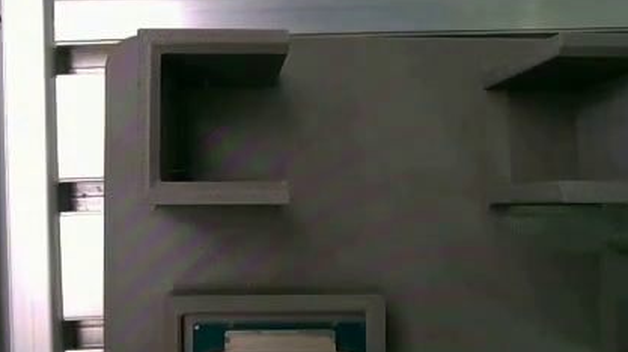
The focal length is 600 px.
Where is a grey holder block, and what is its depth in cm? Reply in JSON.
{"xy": [604, 107], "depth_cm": 15.8}
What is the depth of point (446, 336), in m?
0.169
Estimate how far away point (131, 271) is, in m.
0.167
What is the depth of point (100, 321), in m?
0.173
